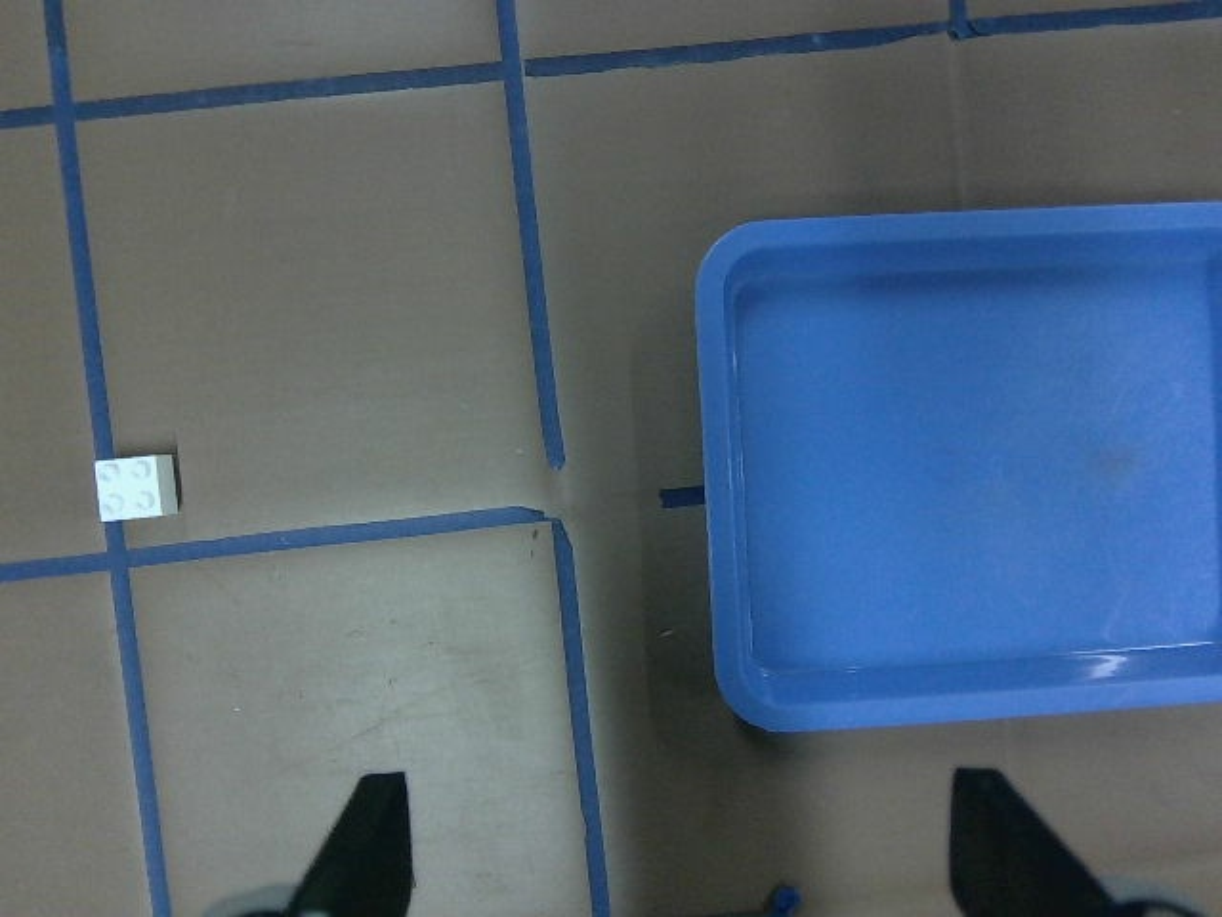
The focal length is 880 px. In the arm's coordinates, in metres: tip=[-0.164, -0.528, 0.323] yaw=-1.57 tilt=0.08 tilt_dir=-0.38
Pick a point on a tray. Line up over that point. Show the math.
Tray: pixel (711, 478)
Spot straight below the gripper: (620, 549)
Offset right in the picture ~ 0.045 m
Offset up in the picture ~ 0.040 m
Picture right, in the arm's axes = (cos(yaw), sin(yaw)) = (cos(-1.57), sin(-1.57)) = (0.001, -1.000)
Picture up, in the arm's axes = (-sin(yaw), cos(yaw)) = (1.000, 0.001)
Move = offset right * picture right + offset up * picture up = 0.045 * (0.001, -1.000) + 0.040 * (1.000, 0.001) = (0.040, -0.045) m
New position = tip + move = (-0.164, -0.528) + (0.040, -0.045) = (-0.124, -0.573) m
Length of the move = sqrt(0.040**2 + (-0.045)**2) = 0.060 m
Lined up before the move (within 0.02 m)? 0.060 >= 0.02, so no
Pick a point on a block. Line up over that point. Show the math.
Block: pixel (138, 488)
Spot straight below the gripper: (620, 549)
Offset right in the picture ~ -0.261 m
Offset up in the picture ~ 0.036 m
Picture right, in the arm's axes = (cos(yaw), sin(yaw)) = (cos(-1.57), sin(-1.57)) = (0.001, -1.000)
Picture up, in the arm's axes = (-sin(yaw), cos(yaw)) = (1.000, 0.001)
Move = offset right * picture right + offset up * picture up = -0.261 * (0.001, -1.000) + 0.036 * (1.000, 0.001) = (0.036, 0.261) m
New position = tip + move = (-0.164, -0.528) + (0.036, 0.261) = (-0.128, -0.267) m
Length of the move = sqrt(0.036**2 + 0.261**2) = 0.263 m
Lined up before the move (within 0.02 m)? 0.263 >= 0.02, so no
